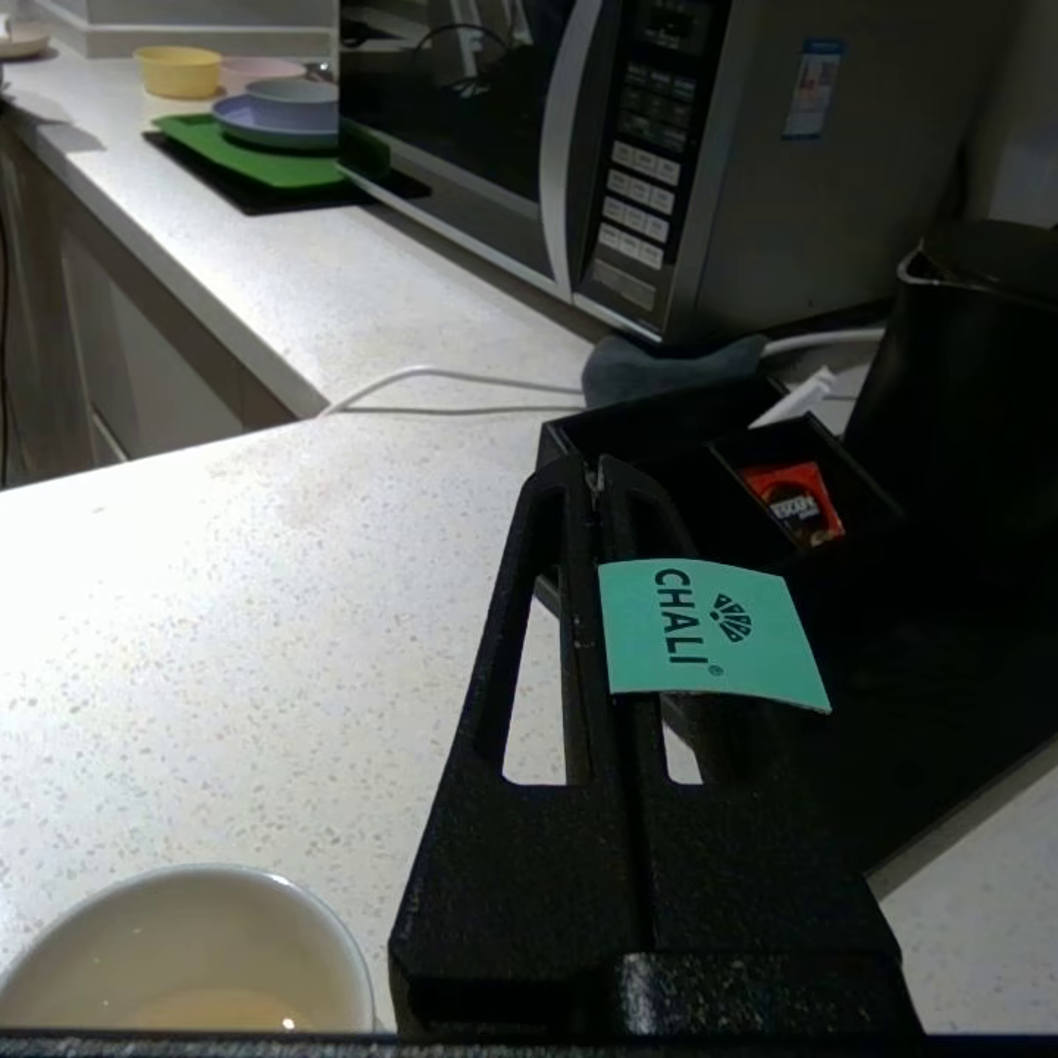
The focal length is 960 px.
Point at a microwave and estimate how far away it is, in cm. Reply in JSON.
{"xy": [681, 152], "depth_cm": 61.9}
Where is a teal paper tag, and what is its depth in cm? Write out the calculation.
Location: (701, 619)
Edges: (603, 621), (807, 641)
Apparent span = √((807 - 603)² + (641 - 621)²) = 205 px
Real span ≈ 2.0 cm
Depth = focal length · real span / apparent span = 960 · 2.0 / 205 = 9.4 cm
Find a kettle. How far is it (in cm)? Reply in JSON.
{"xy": [1046, 325], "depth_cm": 43.2}
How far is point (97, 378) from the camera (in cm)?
123.1
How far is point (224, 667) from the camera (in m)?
0.44
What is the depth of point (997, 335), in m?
0.44
